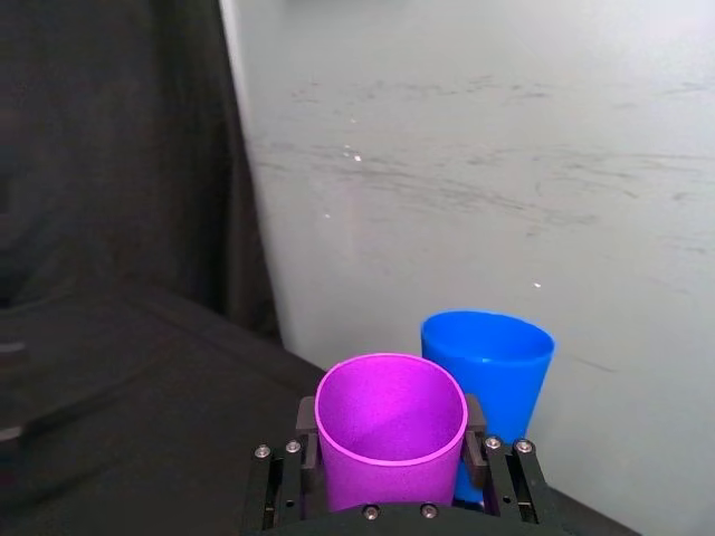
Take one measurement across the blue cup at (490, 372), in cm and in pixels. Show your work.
Physical size ≈ 5.8 cm
Edge pixels: (422, 350), (540, 389)
Size in pixels = √((540 - 422)² + (389 - 350)²) = 124 px
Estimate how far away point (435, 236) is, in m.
0.67
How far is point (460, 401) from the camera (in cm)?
14.9
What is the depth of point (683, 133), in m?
0.42
